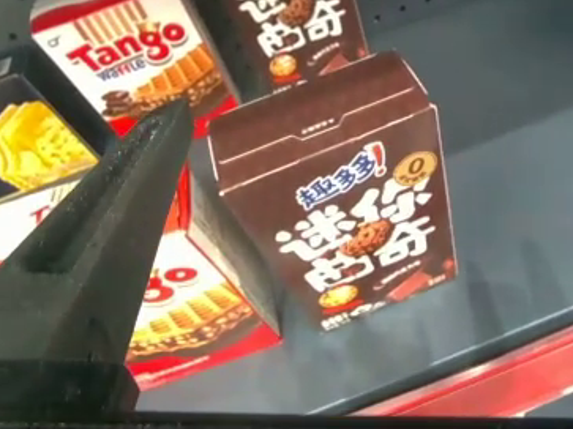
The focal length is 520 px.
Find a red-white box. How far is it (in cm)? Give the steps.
Position in the image: (119, 29)
Opposite edges: (77, 86), (203, 25)
Size in the image = √((203 − 77)² + (86 − 25)²) = 140 px
Physical size ≈ 10.1 cm
Depth = focal length × physical size / size in the image = 520 × 10.1 / 140 = 37.5 cm
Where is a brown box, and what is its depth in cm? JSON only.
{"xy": [325, 152], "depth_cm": 20.3}
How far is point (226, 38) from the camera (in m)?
0.435
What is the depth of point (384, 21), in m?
0.484
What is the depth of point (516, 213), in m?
0.344
